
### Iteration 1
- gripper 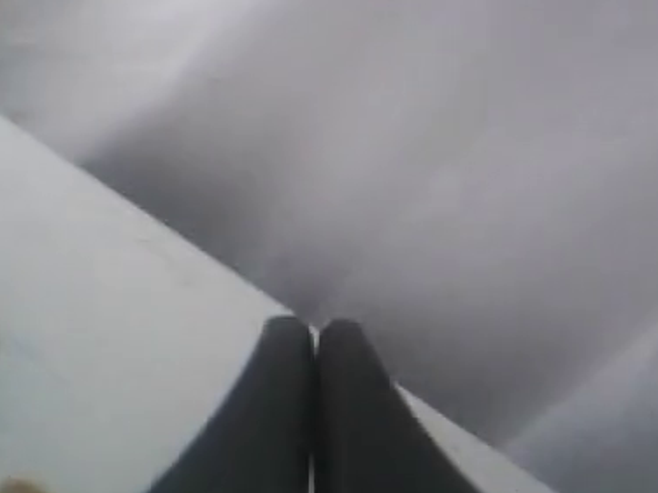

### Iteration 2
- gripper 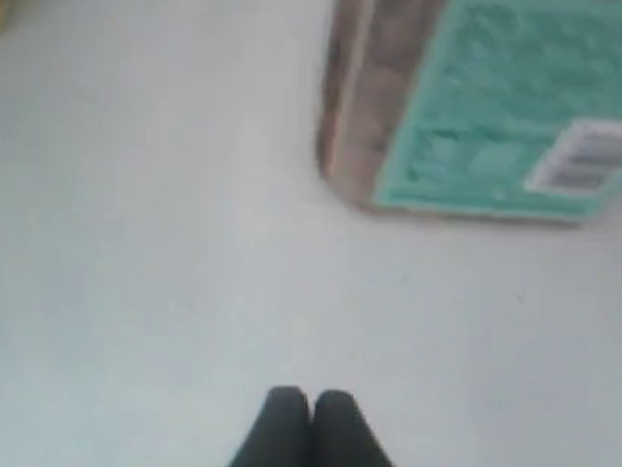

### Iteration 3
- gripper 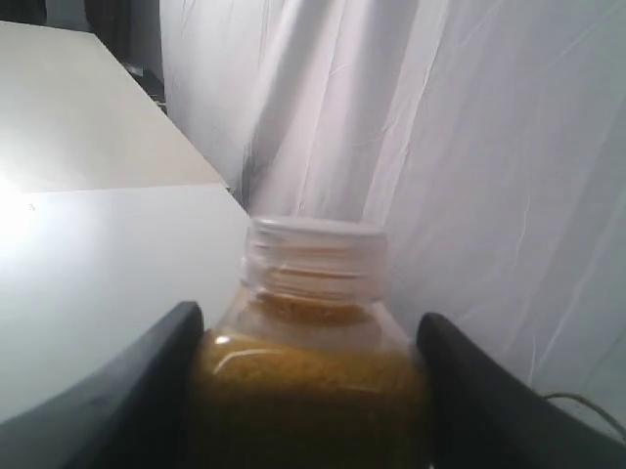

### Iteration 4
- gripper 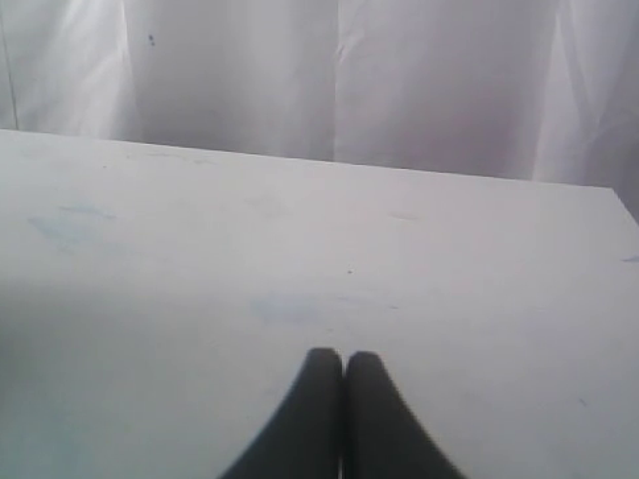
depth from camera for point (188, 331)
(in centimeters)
44.5 centimeters
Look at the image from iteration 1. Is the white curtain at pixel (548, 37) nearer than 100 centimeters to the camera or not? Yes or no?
yes
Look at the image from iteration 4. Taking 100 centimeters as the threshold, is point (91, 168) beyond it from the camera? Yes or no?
no
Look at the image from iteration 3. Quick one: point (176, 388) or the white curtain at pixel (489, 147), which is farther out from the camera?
the white curtain at pixel (489, 147)
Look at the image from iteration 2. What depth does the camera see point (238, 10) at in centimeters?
27.2 centimeters
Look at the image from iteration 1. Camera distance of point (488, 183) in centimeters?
73.4 centimeters
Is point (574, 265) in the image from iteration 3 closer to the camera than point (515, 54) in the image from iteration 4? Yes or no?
yes
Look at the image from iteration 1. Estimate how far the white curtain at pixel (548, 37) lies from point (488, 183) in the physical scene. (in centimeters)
14.5 centimeters
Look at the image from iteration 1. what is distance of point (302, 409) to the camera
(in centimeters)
9.4 centimeters
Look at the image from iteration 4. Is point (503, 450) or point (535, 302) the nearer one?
point (503, 450)
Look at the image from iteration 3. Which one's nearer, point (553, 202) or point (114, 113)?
point (553, 202)
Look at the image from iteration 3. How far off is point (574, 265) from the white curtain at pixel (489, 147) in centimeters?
18.2 centimeters
